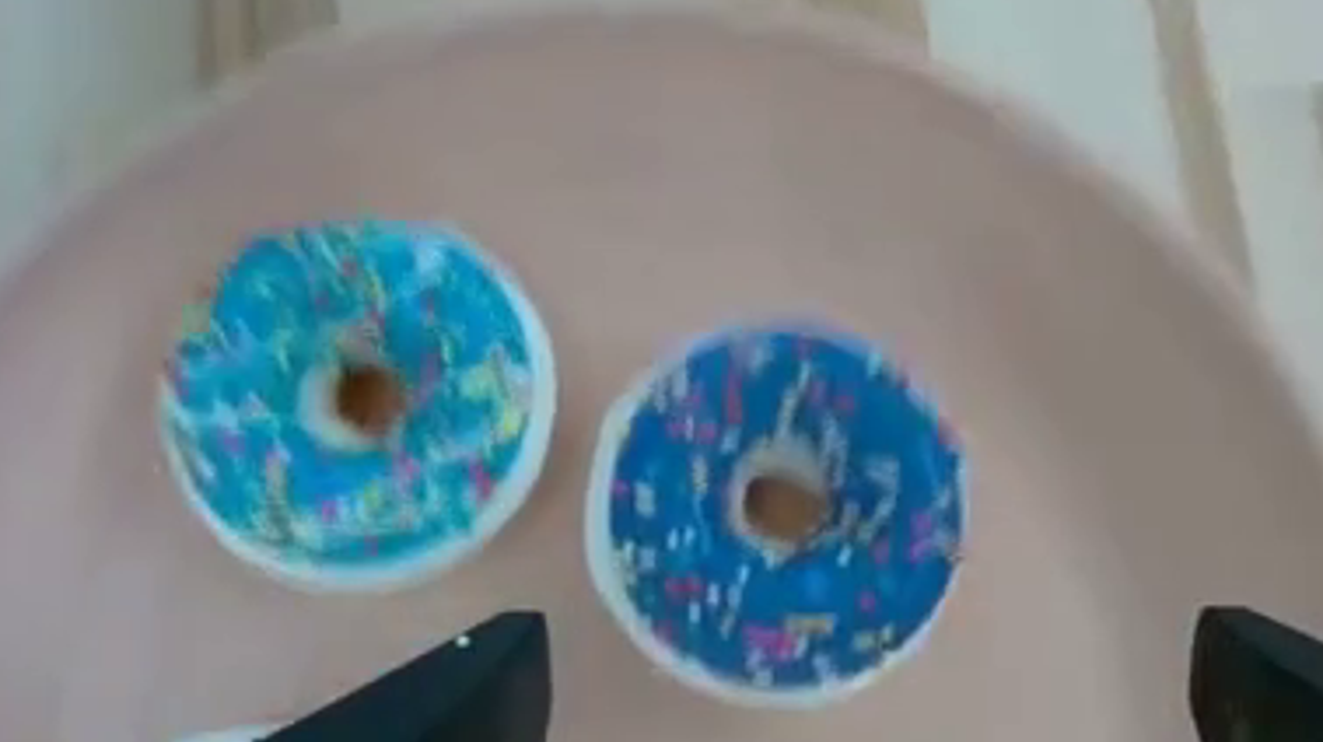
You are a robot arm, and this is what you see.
Which way should the blue sprinkled donut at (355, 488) be pushed to move it toward the middle of the photo, left or right? Answer: right
Which half, top or bottom, does the blue sprinkled donut occupy after the frame is given a three-quarter turn anticlockwise? Answer: top
